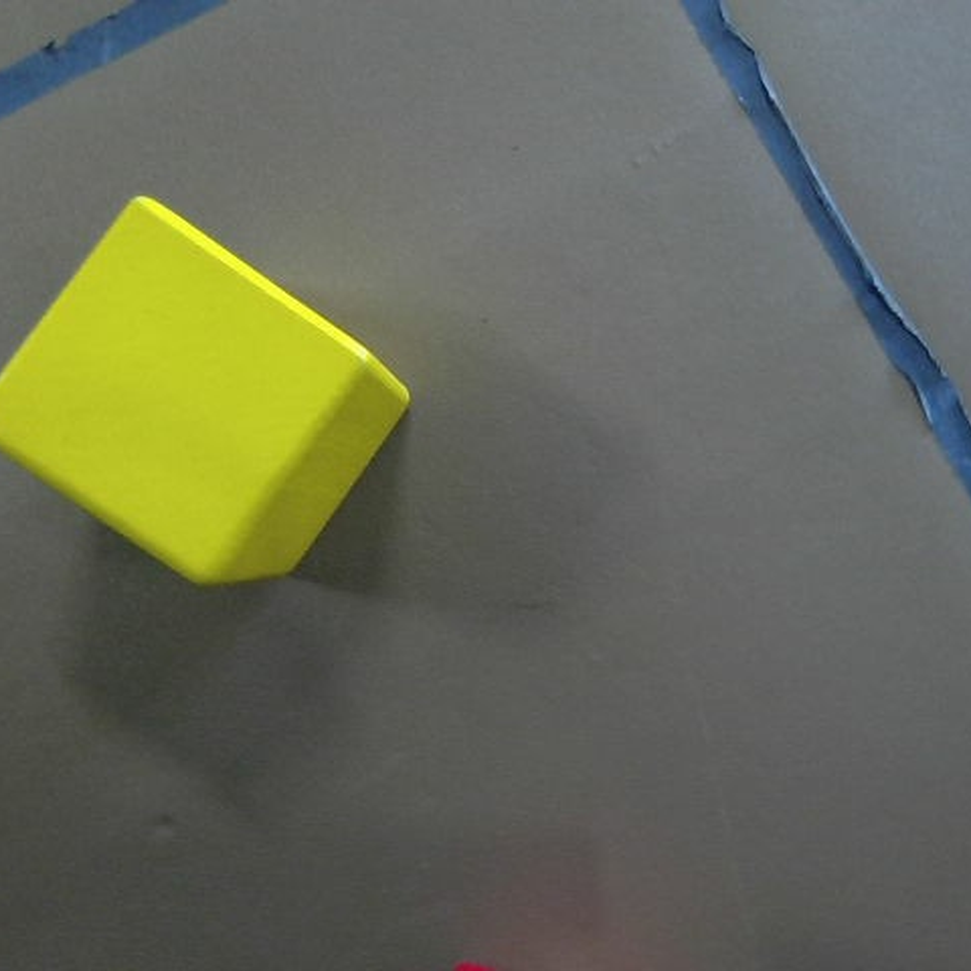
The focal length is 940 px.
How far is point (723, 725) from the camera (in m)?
0.209
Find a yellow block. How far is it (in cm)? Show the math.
Position in the image: (177, 395)
Opposite edges: (52, 306), (335, 506)
Size in pixels = sqrt((335 - 52)**2 + (506 - 306)**2) = 347 px
Physical size ~ 6.2 cm
Depth = focal length * physical size / size in pixels = 940 * 6.2 / 347 = 16.8 cm
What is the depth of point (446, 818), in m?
0.205
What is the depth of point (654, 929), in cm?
20.5
